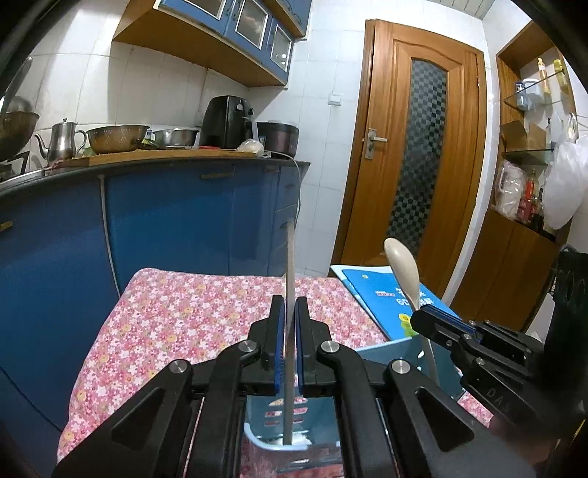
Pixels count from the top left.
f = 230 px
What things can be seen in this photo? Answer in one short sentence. A kitchen with cabinets, metal bowls, a kettle, a door, a covered table, a plastic basket, a spoon and a gripper can be seen.
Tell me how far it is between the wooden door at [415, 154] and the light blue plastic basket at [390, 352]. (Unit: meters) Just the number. 1.314
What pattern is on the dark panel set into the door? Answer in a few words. A checkered, woven-looking pattern
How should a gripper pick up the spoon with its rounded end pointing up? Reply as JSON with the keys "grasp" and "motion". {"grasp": "close gently on the handle just below the rounded end", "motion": "lift straight up until the handle clears the container"}
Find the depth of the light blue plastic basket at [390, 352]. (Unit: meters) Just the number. 0.148
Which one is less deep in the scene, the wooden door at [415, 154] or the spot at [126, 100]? spot at [126, 100]
